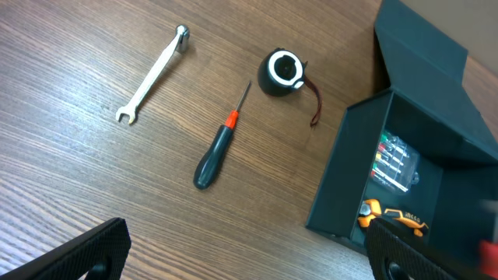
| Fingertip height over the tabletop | 20 centimeters. |
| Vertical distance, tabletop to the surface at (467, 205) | 5 centimeters. |
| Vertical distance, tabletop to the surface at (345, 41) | 0 centimeters. |
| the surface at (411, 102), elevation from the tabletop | 8 centimeters. |
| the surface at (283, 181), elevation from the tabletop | 0 centimeters. |
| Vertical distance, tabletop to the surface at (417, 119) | 6 centimeters. |
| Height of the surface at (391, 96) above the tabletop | 8 centimeters. |
